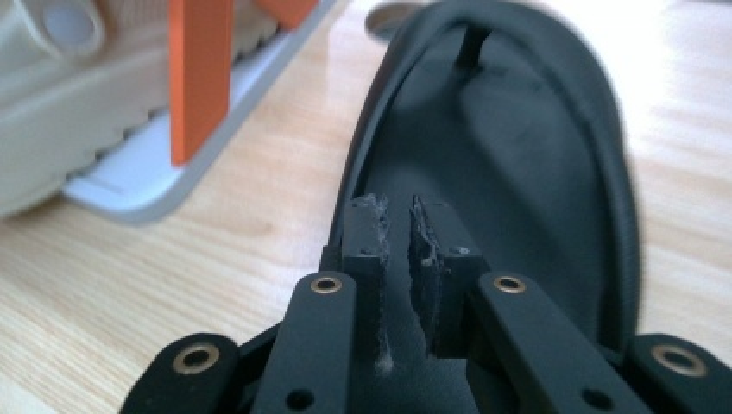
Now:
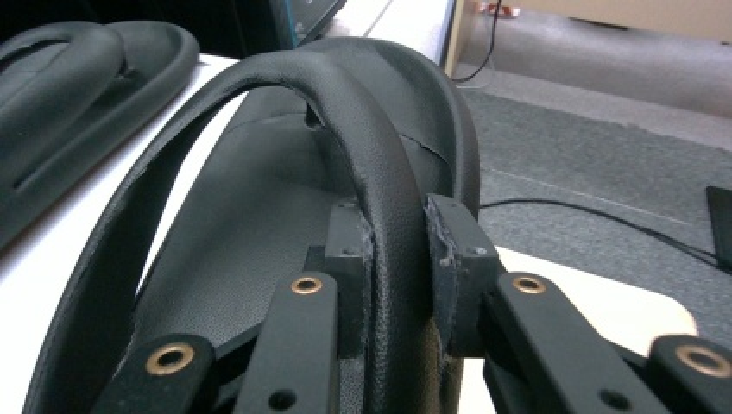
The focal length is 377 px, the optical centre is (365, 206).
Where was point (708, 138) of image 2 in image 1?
out of view
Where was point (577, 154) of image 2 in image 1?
hidden
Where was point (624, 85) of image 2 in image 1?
out of view
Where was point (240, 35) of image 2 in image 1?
out of view
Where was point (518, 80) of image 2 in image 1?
out of view
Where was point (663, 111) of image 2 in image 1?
out of view
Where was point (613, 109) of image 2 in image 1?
hidden
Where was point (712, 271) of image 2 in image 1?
out of view
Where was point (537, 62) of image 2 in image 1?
out of view
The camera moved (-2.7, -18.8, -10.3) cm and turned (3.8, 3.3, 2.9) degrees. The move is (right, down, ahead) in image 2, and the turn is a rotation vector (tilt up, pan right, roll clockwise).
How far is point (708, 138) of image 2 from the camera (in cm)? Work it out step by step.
Match in image 1: out of view, so can't triangulate
Depth by eye ≈ 129.8 cm
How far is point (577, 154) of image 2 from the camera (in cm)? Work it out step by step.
Match in image 1: hidden, so can't triangulate
Depth by eye ≈ 128.4 cm
